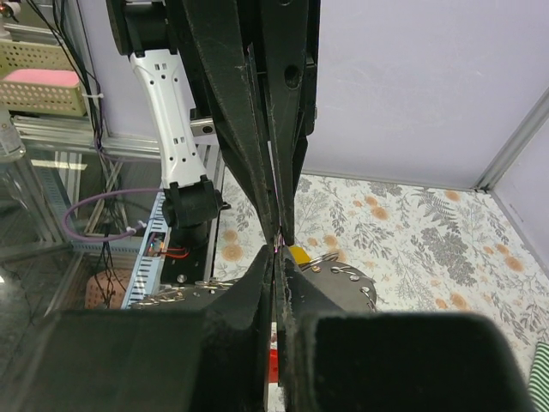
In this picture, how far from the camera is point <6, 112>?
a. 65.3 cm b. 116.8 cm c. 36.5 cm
a.

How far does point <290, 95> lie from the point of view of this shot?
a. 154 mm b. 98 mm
a.

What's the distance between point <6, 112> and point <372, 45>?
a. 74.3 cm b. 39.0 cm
a.

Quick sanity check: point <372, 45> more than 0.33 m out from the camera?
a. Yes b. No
a.

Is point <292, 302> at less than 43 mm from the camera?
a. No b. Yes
a.

